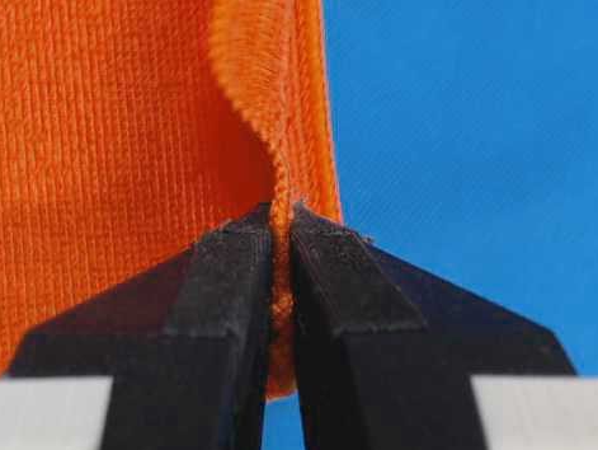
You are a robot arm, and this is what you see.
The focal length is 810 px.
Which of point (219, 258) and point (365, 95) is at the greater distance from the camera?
Point (365, 95).
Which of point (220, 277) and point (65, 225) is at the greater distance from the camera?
Point (65, 225).
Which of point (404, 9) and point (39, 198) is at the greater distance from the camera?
Point (404, 9).
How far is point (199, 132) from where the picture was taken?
18.8 cm.
